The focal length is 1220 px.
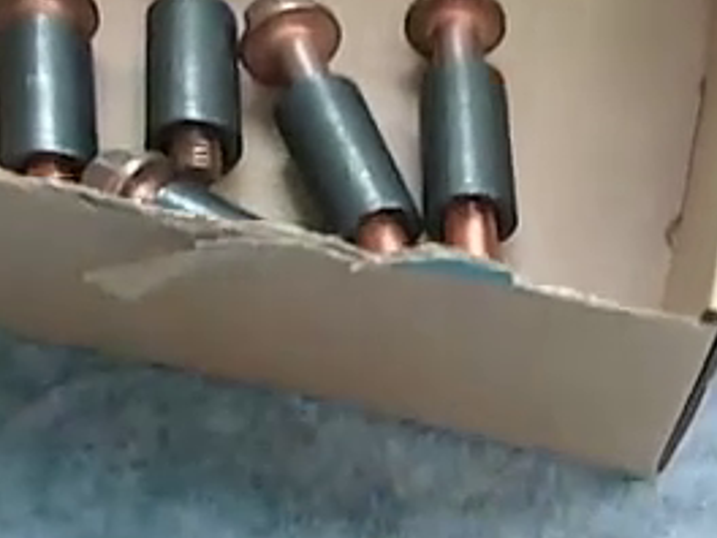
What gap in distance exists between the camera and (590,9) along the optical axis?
27.5cm

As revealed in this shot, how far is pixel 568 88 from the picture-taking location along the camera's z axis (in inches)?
10.34

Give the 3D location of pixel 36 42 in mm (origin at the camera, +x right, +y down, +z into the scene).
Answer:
(-59, -41, 244)

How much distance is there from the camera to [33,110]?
0.772ft

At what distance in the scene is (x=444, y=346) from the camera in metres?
0.19

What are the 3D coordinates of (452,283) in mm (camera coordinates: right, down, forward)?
(14, 2, 179)

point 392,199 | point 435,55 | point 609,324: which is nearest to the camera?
point 609,324

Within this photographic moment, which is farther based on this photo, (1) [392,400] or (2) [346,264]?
(1) [392,400]

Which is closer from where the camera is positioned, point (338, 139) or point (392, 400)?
point (392, 400)

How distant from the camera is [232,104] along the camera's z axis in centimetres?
24.0

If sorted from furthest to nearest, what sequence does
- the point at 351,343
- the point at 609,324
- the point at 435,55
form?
1. the point at 435,55
2. the point at 351,343
3. the point at 609,324

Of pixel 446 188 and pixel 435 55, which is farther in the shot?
pixel 435 55

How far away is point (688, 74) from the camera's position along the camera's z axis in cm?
26.5

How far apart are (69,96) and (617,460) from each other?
12.1 centimetres

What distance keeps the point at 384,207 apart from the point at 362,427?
0.131 feet

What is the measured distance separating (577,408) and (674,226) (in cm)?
5.9

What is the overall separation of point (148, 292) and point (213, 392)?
26mm

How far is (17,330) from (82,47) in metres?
0.06

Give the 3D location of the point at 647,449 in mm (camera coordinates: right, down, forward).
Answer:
(49, 31, 203)

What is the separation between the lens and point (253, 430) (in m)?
0.22

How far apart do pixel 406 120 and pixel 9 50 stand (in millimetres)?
75

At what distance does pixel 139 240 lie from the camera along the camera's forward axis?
191 mm

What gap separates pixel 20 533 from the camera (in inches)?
8.10
